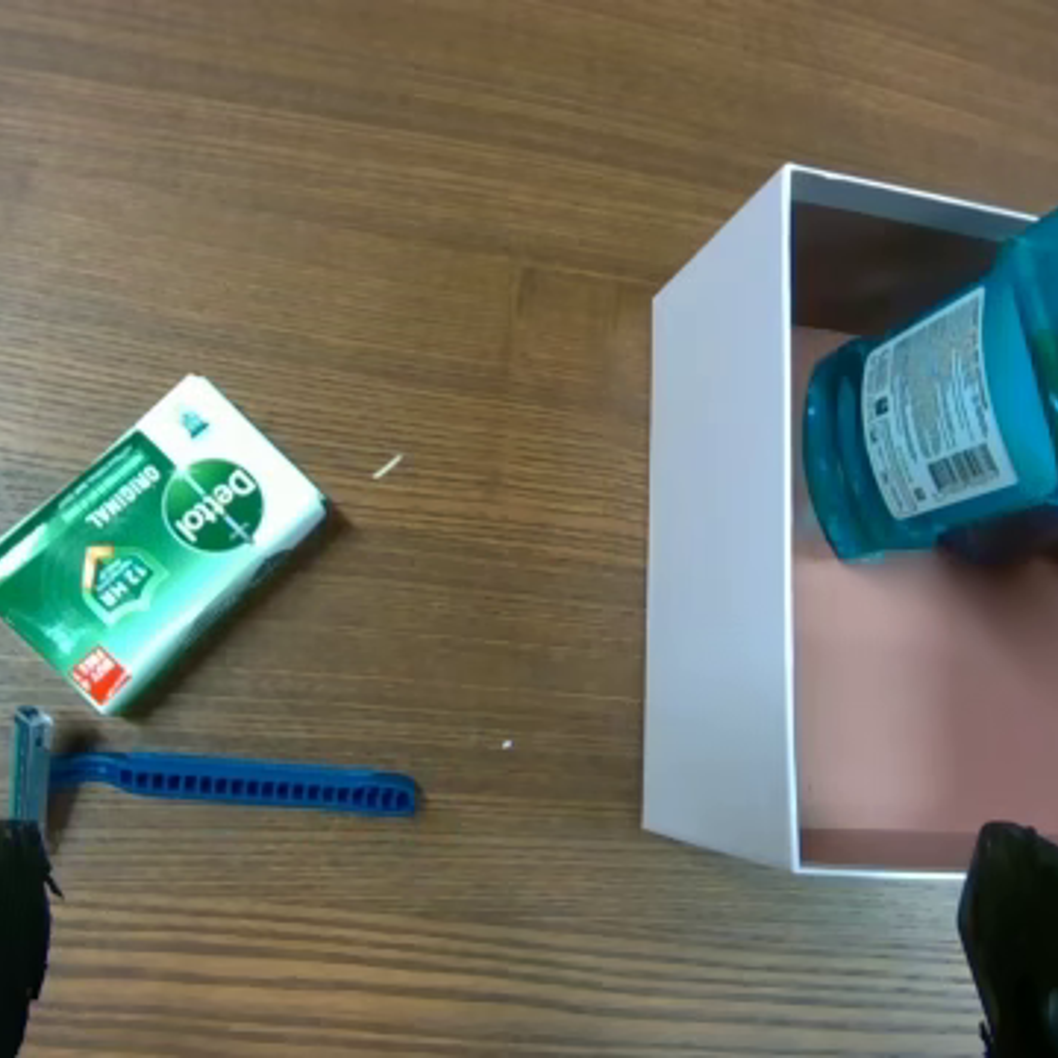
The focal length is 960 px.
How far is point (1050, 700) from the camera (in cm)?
36.2
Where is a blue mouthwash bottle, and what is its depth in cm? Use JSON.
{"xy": [994, 412], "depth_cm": 25.9}
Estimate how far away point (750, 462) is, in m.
0.262
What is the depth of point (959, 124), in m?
0.408
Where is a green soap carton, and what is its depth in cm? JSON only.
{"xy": [127, 562], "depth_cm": 26.4}
